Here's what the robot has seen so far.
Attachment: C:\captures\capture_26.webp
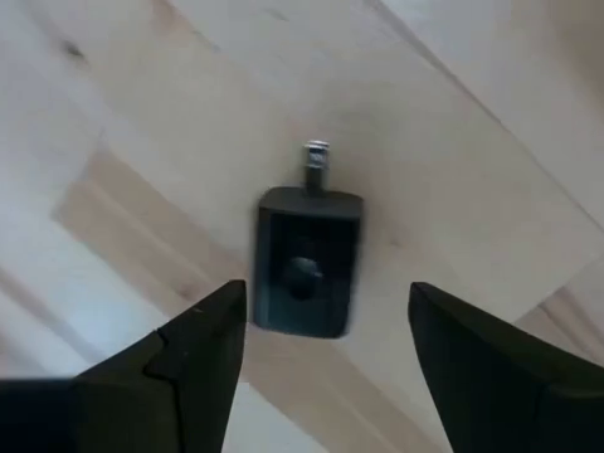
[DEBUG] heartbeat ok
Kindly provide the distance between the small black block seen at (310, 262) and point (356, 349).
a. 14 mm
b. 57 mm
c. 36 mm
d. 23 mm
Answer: b. 57 mm
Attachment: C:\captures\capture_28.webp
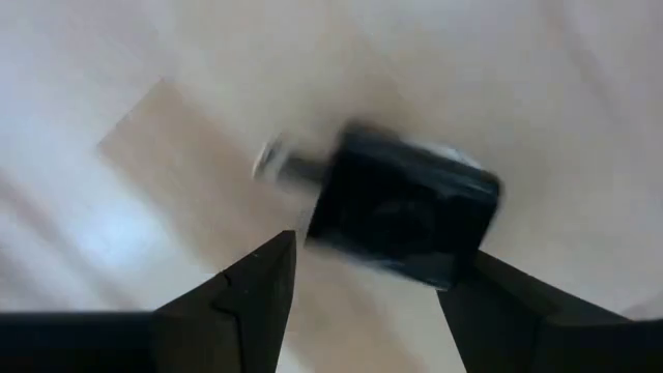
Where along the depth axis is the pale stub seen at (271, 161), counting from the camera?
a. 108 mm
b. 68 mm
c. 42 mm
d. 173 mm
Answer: a. 108 mm
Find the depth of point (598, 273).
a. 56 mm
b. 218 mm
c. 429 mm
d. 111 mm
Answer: d. 111 mm
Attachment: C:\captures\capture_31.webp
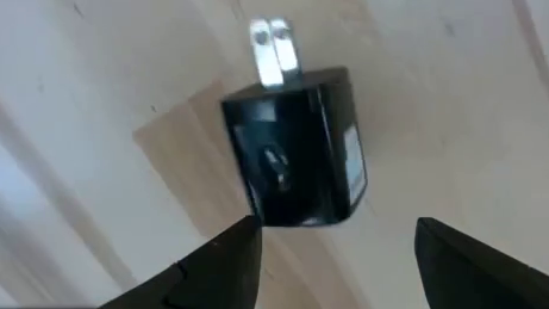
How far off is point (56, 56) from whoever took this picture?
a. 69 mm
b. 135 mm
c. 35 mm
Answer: b. 135 mm
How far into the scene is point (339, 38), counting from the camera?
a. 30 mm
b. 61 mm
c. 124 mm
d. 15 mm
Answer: c. 124 mm
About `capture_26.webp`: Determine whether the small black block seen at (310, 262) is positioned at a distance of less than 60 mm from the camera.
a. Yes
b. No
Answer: b. No
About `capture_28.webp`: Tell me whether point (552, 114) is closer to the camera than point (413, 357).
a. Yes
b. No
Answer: a. Yes
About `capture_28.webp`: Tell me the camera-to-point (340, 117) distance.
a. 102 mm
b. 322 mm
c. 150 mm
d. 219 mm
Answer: a. 102 mm
